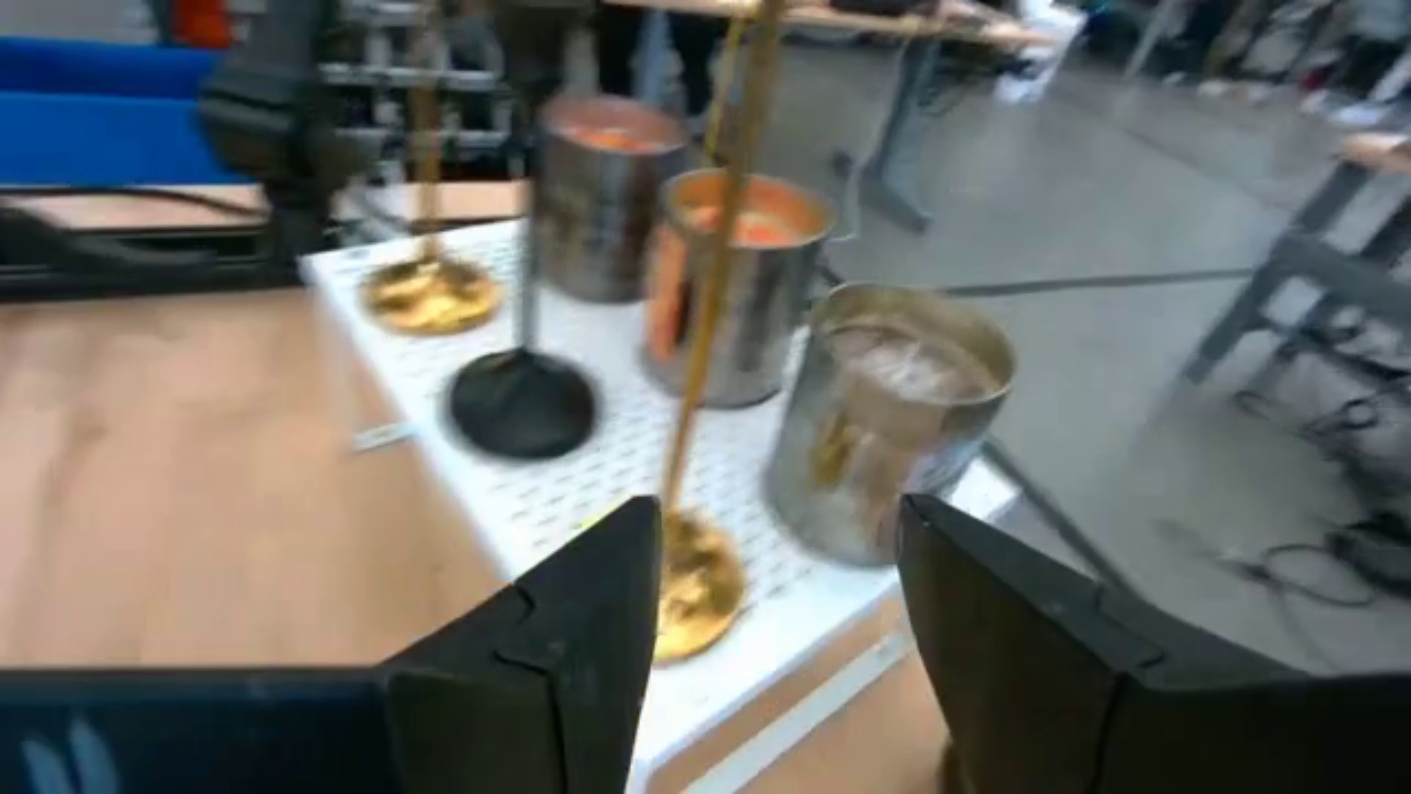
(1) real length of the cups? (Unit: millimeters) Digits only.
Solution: 112
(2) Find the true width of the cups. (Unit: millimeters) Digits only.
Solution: 68
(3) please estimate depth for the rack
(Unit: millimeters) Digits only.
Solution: 273
